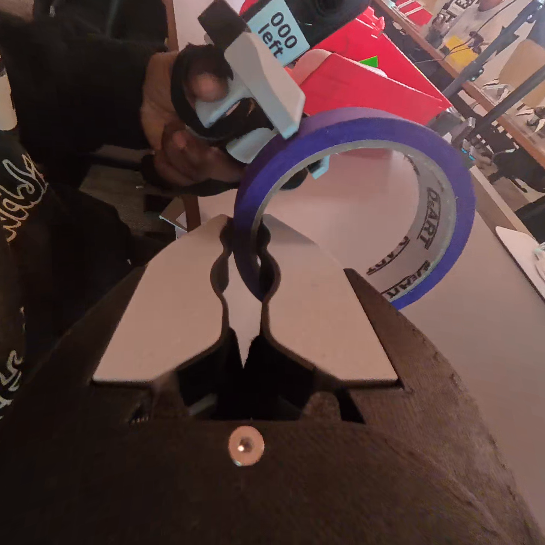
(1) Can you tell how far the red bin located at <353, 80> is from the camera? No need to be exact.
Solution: I'd say 0.35 m.
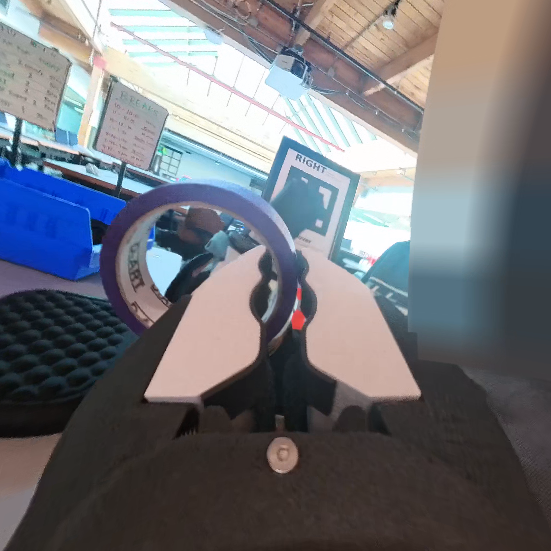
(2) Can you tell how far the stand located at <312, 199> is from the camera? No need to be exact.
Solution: I'd say 0.26 m.
